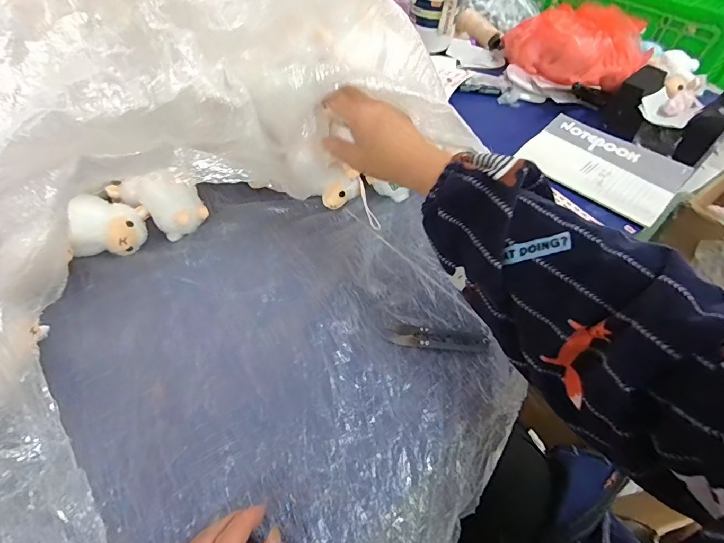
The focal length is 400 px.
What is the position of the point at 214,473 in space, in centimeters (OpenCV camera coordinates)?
(-12.3, 16.6, 34.0)

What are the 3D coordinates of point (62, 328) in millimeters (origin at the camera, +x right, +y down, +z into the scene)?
(-308, 58, 405)

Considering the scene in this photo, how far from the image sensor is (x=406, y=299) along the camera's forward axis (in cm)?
45.0

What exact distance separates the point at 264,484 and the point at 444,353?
203mm

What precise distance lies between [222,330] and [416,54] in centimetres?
36.2

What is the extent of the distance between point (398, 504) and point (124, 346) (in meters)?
0.29

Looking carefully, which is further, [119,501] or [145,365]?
[145,365]

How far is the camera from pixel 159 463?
34.1cm

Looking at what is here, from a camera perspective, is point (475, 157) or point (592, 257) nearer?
point (592, 257)

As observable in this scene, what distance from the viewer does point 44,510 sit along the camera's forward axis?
244 mm

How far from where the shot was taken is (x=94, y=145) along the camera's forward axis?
0.906 ft

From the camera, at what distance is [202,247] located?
47.3 cm

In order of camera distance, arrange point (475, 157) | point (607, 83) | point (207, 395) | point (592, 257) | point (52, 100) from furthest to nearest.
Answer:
1. point (607, 83)
2. point (207, 395)
3. point (475, 157)
4. point (592, 257)
5. point (52, 100)

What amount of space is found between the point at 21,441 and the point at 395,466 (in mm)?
266

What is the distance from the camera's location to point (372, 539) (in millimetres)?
325

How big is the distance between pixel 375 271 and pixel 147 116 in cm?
28.2

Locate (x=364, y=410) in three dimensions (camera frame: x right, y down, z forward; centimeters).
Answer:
(0.1, 12.6, 38.0)

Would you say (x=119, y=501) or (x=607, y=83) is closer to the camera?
(x=119, y=501)

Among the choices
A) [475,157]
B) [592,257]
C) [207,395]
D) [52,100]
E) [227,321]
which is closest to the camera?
[52,100]

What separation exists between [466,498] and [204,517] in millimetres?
209

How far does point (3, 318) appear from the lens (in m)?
0.28

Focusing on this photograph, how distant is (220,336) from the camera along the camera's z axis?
1.355 feet

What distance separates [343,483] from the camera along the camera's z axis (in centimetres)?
34.2
